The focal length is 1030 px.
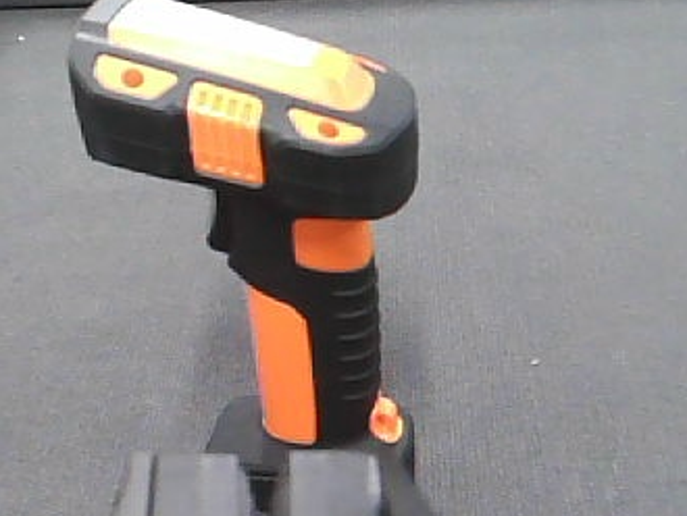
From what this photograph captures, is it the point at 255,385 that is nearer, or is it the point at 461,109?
the point at 255,385

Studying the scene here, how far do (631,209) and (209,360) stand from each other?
0.236 m

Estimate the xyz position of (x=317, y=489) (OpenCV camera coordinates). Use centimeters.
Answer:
(-0.3, 2.4, 10.5)

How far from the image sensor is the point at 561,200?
55.8cm

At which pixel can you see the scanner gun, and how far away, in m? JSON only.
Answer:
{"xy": [294, 234], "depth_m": 0.314}

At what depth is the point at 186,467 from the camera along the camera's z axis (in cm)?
10.5

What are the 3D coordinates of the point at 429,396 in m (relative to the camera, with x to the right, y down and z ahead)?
(0.036, 0.057, 0.431)

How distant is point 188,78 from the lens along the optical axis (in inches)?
11.28

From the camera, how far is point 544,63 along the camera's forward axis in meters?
0.701

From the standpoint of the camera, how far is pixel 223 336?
0.472 meters

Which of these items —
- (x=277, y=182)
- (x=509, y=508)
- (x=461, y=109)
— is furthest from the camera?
(x=461, y=109)

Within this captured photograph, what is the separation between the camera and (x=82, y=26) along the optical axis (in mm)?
292

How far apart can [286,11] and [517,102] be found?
0.788 ft

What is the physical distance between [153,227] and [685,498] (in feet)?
0.987

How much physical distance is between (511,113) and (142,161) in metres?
0.395

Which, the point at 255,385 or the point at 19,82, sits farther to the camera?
the point at 19,82

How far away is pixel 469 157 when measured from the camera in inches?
23.74

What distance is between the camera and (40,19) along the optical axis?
0.833 metres
